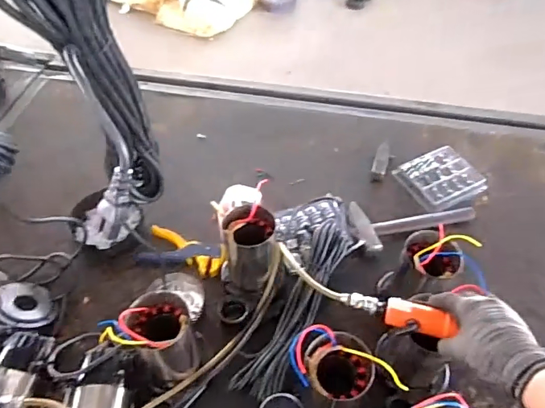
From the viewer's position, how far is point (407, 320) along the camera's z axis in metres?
0.608

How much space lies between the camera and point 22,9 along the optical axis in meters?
0.340

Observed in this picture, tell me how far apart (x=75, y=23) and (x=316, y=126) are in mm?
837

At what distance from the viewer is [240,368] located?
73.0 cm

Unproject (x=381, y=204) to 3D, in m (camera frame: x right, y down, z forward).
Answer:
(0.257, 0.002, 1.065)

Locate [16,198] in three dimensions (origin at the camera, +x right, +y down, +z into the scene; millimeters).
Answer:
(-567, -13, 1014)

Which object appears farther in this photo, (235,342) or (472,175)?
(472,175)

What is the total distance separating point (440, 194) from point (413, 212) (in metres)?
0.075

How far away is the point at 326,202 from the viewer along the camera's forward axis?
980 millimetres

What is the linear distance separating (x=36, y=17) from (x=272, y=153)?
0.816 metres

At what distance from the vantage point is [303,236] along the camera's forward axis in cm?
93.2

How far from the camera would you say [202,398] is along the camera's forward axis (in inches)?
27.90

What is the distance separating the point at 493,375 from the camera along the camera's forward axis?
19.80 inches

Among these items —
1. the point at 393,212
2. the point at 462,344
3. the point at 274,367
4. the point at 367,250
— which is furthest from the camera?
the point at 393,212

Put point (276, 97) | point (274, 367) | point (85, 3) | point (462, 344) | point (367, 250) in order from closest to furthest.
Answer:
point (85, 3), point (462, 344), point (274, 367), point (367, 250), point (276, 97)

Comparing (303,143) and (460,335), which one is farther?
(303,143)

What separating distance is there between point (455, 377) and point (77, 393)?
602 mm

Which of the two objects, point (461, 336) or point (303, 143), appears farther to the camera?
point (303, 143)

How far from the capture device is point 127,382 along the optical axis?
70.4 cm

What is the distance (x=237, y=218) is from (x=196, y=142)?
0.422 meters

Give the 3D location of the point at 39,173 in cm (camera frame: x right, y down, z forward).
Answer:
(-53.6, -7.0, 105.1)

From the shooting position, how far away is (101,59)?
403 millimetres

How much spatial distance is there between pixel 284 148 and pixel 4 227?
648 millimetres
